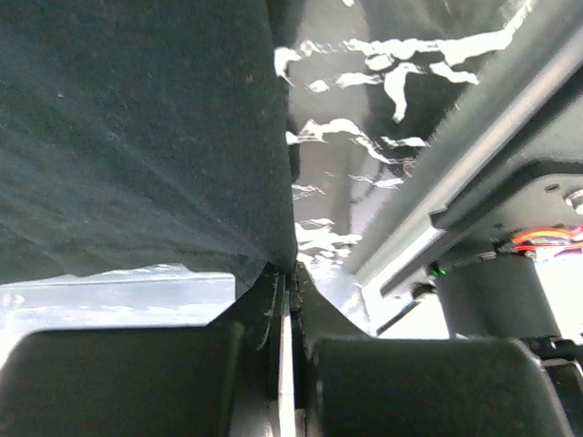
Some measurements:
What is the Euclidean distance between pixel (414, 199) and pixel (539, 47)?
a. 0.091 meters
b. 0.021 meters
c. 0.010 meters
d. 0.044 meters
a
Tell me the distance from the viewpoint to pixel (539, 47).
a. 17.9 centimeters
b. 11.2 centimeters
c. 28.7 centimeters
b
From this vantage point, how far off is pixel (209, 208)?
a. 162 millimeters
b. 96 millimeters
a
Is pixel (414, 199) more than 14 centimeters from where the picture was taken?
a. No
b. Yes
b
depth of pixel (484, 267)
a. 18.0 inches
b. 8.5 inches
b
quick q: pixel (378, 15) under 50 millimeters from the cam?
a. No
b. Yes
a
